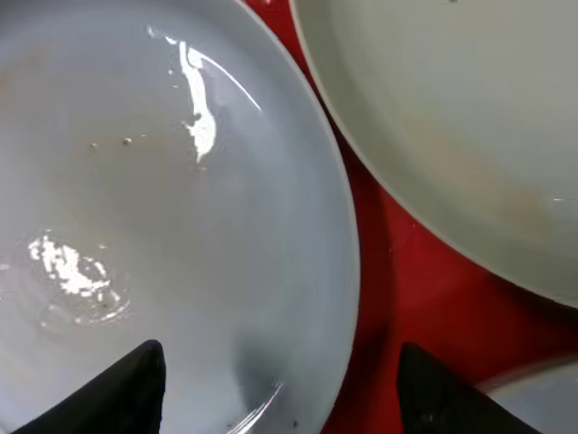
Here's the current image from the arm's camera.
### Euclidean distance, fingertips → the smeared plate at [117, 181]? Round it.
8 centimeters

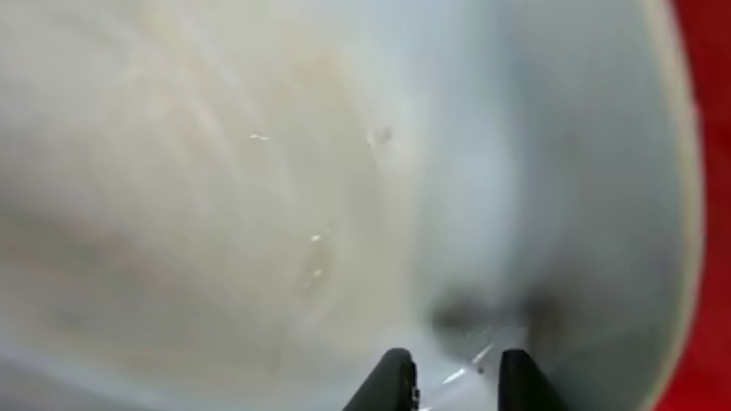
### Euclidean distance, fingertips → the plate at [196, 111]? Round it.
6 centimeters

